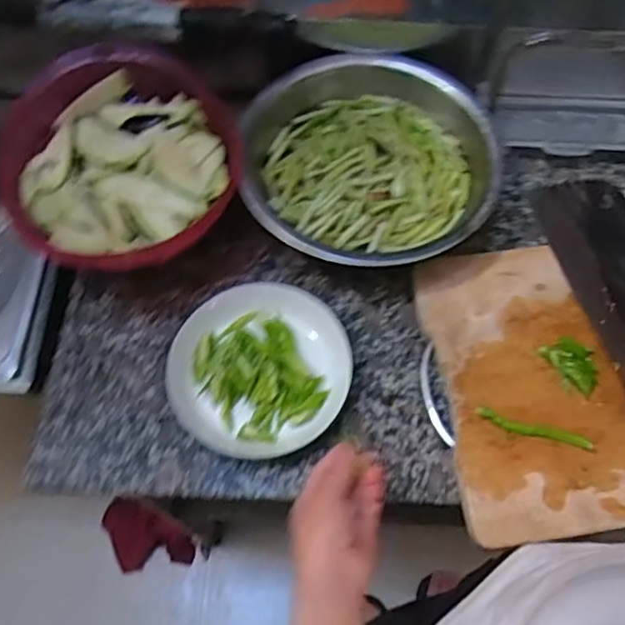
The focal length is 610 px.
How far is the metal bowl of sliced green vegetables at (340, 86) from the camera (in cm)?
67.7
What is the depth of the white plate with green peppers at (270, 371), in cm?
59.4
